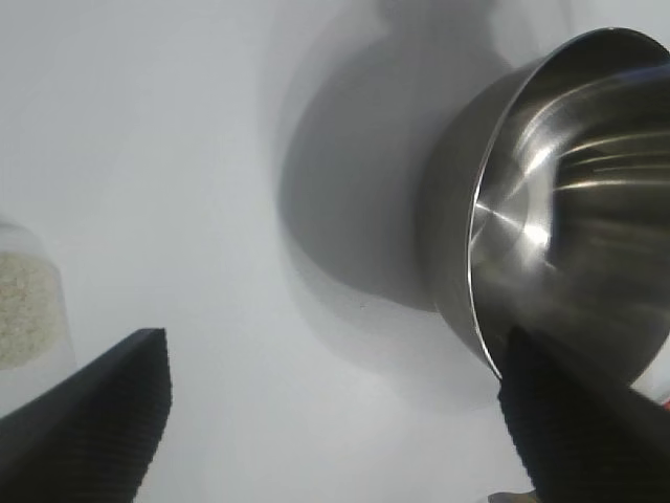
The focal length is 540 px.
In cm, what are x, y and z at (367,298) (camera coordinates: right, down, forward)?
(1.6, 3.8, 33.7)

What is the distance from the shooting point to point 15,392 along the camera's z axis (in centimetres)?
24.9

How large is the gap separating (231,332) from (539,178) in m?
0.23

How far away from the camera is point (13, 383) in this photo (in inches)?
9.75

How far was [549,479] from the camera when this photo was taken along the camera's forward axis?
10.2 cm

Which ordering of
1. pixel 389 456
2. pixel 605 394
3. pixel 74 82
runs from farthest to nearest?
pixel 389 456 → pixel 74 82 → pixel 605 394

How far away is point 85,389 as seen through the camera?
91mm

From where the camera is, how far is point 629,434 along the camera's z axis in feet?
0.25

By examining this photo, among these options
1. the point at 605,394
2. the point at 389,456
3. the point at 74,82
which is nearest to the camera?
the point at 605,394

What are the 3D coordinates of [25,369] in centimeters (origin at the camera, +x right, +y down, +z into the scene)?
(-14.5, 6.0, 24.9)

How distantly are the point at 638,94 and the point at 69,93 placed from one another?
29.2cm

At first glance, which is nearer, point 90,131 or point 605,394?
point 605,394

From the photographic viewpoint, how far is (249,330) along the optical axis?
296 millimetres

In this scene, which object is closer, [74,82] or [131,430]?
[131,430]

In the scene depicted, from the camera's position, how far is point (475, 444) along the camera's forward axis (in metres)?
0.41

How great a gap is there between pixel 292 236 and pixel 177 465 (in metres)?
0.14

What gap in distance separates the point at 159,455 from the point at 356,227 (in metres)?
0.16

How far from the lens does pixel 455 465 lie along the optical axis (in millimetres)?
408

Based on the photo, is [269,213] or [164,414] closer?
[164,414]

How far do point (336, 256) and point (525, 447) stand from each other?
8.35 inches

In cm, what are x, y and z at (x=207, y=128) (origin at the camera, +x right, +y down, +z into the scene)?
(-6.6, -5.4, 26.9)

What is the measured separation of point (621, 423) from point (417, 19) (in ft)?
0.91

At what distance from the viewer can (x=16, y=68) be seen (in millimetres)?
224
